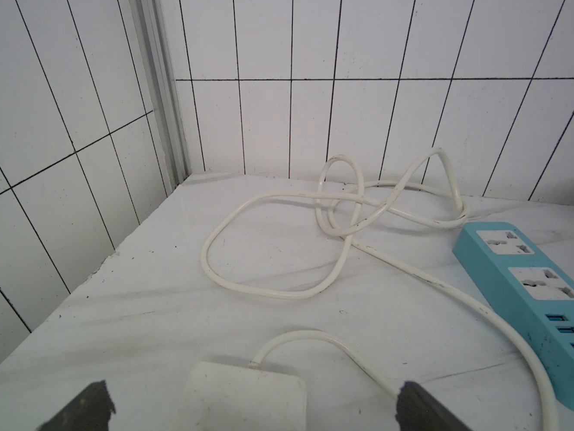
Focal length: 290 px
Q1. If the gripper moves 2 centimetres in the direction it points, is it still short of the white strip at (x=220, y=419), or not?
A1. yes

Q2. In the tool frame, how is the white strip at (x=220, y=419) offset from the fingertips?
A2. It's 1.4 centimetres left, 7.4 centimetres down and 3.9 centimetres forward.

